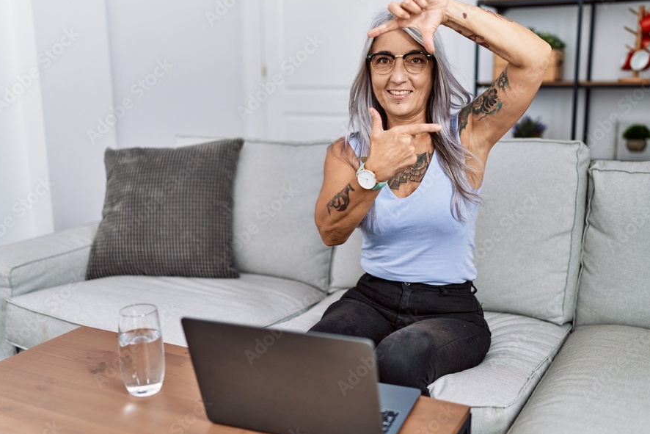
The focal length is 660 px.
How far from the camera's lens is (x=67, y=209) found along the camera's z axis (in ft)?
9.85

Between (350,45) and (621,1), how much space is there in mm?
1532

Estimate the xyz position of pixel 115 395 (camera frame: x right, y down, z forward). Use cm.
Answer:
(-37, 32, 116)

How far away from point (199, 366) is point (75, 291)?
1.14m

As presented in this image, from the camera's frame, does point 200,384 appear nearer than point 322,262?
Yes

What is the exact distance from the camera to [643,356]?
1.48m

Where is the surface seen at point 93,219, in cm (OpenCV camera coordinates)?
(-112, 1, 318)

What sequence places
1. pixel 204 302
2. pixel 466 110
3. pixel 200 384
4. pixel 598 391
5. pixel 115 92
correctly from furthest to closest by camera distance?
pixel 115 92, pixel 204 302, pixel 466 110, pixel 598 391, pixel 200 384

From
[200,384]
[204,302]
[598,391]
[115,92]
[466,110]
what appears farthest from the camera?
[115,92]

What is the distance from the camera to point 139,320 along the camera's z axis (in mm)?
1079

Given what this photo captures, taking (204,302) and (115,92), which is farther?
(115,92)

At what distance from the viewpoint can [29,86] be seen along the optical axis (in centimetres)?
278

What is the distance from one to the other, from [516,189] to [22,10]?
2.15 m

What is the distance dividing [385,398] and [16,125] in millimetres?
2324

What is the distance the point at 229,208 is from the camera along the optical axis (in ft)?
7.34

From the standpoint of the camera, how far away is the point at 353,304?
5.13 feet

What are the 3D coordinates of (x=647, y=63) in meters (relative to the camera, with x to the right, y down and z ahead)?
(1.66, -0.79, 3.42)

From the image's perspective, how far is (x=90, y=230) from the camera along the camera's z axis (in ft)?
7.79

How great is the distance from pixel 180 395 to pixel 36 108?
2.06 m

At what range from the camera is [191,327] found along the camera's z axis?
98cm

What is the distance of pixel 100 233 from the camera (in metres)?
2.23

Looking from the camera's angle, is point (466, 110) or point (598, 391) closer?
point (598, 391)

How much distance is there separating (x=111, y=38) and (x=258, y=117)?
1373 mm
